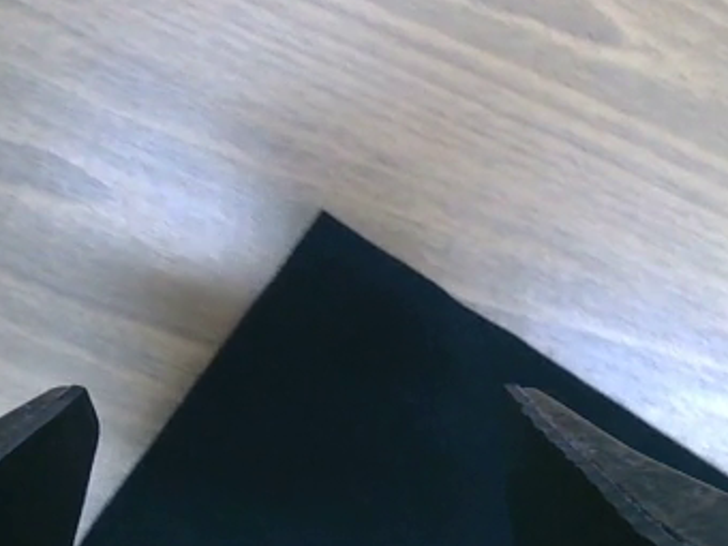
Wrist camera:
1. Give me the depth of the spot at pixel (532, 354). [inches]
roughly 7.4 in
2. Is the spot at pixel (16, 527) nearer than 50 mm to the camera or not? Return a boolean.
false
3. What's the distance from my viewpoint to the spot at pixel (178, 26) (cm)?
roughly 17.7 cm
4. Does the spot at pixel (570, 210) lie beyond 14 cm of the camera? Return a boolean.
true
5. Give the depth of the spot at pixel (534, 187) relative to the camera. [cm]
roughly 18.5 cm
